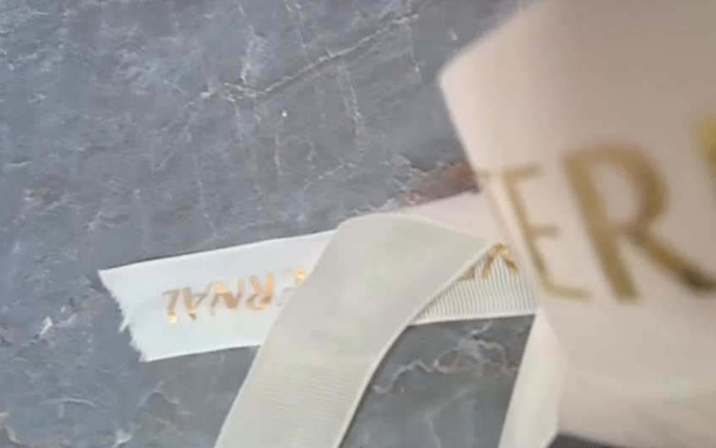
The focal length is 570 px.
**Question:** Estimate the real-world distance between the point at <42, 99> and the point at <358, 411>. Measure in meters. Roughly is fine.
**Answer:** I'd say 0.15m.

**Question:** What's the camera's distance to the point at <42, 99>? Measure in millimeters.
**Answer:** Somewhere near 214mm.

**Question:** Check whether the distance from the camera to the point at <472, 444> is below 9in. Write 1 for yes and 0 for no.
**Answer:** 1

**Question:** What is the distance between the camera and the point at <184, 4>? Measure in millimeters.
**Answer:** About 191mm.

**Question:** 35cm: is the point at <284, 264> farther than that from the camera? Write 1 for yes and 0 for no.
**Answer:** 0

